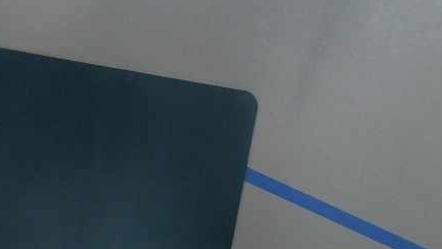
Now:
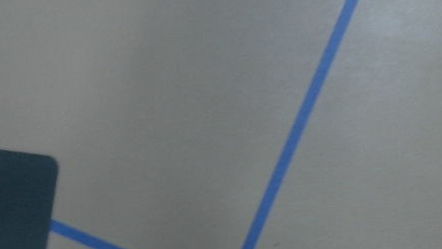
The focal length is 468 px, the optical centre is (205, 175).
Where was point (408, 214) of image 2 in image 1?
out of view
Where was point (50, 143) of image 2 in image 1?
[248, 73]
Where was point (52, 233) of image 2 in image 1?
[246, 182]
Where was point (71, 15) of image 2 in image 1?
out of view
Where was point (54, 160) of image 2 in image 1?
[254, 96]
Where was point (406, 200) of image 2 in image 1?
out of view
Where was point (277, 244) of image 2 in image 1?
out of view
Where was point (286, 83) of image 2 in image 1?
out of view
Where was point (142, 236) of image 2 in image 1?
[358, 192]
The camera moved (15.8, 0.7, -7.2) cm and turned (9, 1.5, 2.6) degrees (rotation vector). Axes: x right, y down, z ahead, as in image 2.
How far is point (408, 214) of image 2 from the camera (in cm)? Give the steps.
In image 1: out of view, so can't triangulate
Depth ≈ 39.7 cm
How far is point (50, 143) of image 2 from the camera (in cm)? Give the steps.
In image 1: (248, 73)
Lens distortion: small
With the camera's turn undone = (248, 73) rotated by (-9, -1.5, -2.6) degrees = (232, 147)
Shift in x = 232 - 50 = 182 px
Pixels from centre = 232 - 205 = 27 px
Depth = (focal length * move right - pixels from centre * move ahead) / shift = (468 * 15.8 - 27 * (-7.2)) / 182 = (7394.4 - (-194.4)) / 182 = 7588.8 / 182 = 41.7 cm
